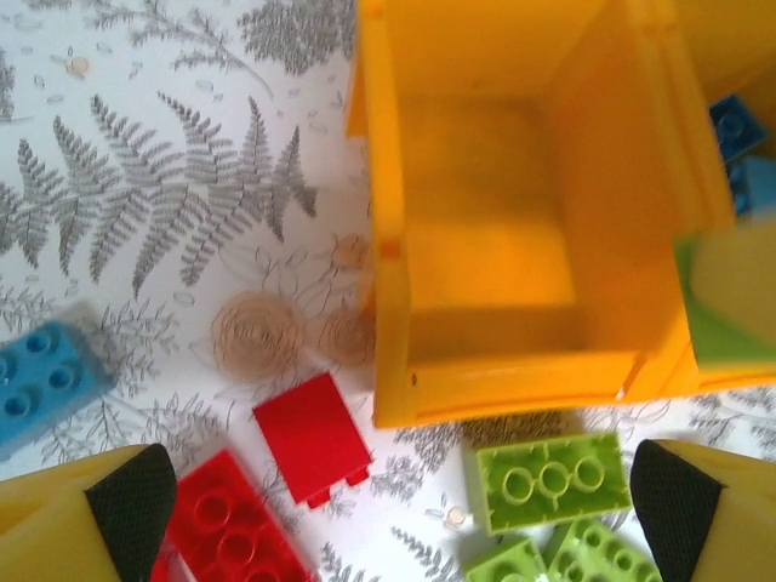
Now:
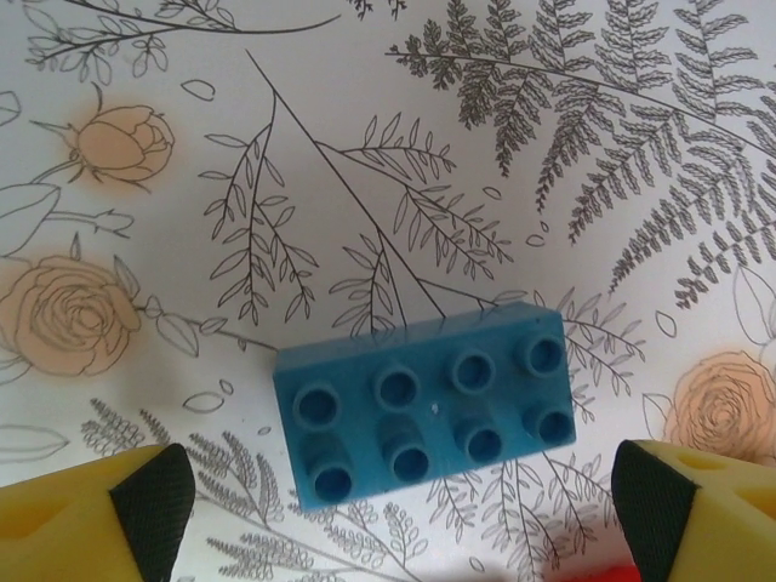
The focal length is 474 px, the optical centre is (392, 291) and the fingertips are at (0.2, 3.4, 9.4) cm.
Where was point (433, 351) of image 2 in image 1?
out of view
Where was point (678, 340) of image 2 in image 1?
[198, 303]
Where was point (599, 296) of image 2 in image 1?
[129, 302]
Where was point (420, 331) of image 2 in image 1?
out of view
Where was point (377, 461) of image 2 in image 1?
out of view
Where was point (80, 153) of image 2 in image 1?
out of view
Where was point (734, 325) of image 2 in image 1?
[234, 279]
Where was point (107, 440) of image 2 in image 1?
out of view
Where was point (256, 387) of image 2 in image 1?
out of view
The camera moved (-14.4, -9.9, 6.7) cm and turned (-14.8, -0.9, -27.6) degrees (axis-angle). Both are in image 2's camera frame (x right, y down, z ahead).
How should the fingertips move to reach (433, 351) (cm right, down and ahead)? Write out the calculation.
Match in image 1: out of view, so can't triangulate
Depth ≈ 9.8 cm
Right of the camera = (x − centre x) × depth / focal length = (433 − 392) × 9.8 / 474 = 0.8 cm
Down from the camera = (y − centre y) × depth / focal length = (351 − 291) × 9.8 / 474 = 1.2 cm
From the fingertips = (right, down, depth) − fingertips = (0.8, 1.2, 9.8) − (0.2, 3.4, 9.4) = (0.6, -2.2, 0.4) cm
Between the fingers? maybe
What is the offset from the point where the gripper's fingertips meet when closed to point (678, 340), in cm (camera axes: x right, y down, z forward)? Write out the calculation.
Match in image 1: (198, 303)
Lens distortion: small
With the camera's turn undone = (198, 303) rotated by (14.8, 0.9, 27.6) degrees = (244, 88)
Disparity in x = 244 − 678 = -434 px
Pixels from centre = 244 − 392 = -148 px
Depth = (focal length × move right − pixels from centre × move ahead) / disparity = (474 × (-14.4) − (-148) × 6.7) / (-434) = (-6825.6 − (-991.6)) / (-434) = -5834 / (-434) = 13.4 cm
Right of the camera ≈ 8.2 cm
Down from the camera ≈ 1.4 cm
From the fingertips = (right, down, depth) − fingertips = (8.2, 1.4, 13.4) − (0.2, 3.4, 9.4) = (8.0, -2.0, 4.0) cm
Between the fingers? no
